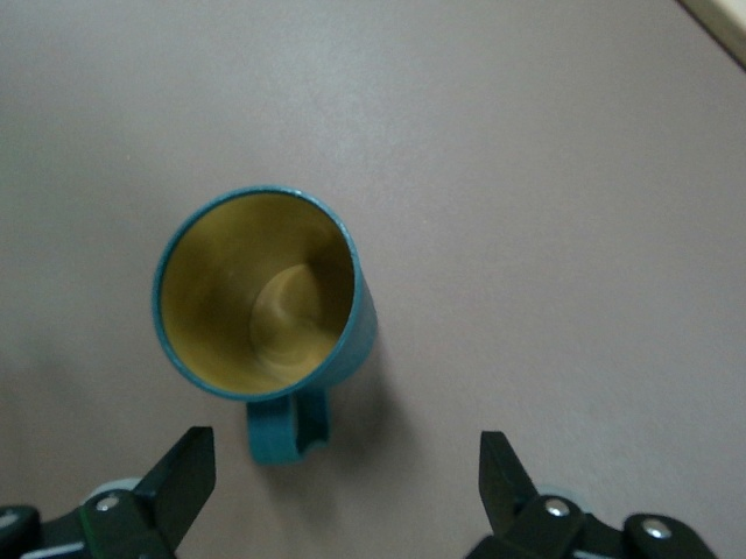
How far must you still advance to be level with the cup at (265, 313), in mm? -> about 100 mm
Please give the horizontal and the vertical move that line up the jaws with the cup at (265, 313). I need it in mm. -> 54 mm left and 37 mm up
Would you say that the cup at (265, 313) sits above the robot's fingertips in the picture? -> yes
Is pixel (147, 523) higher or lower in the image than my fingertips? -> lower
